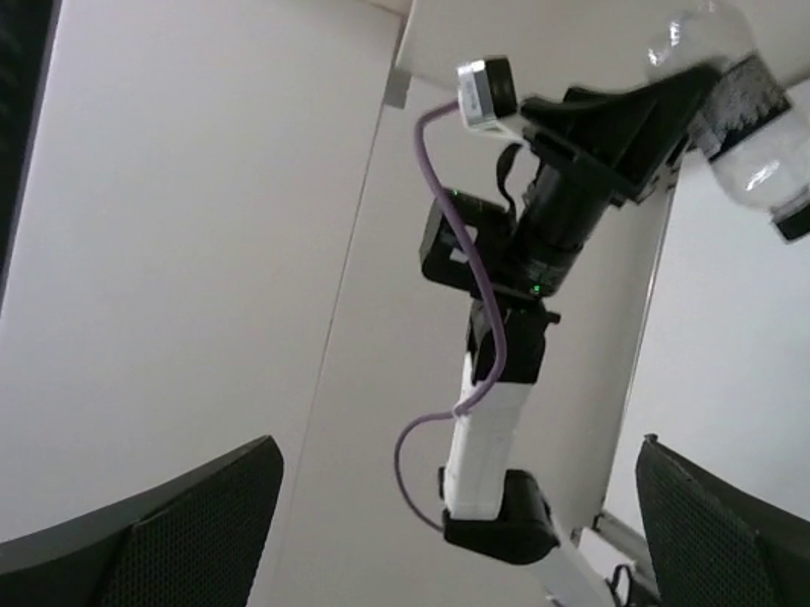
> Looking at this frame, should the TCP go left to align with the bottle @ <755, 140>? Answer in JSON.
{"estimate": false}
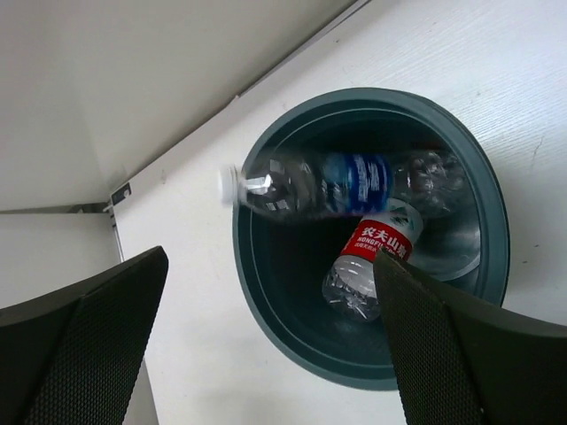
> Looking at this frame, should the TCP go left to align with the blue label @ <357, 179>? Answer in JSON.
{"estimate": false}
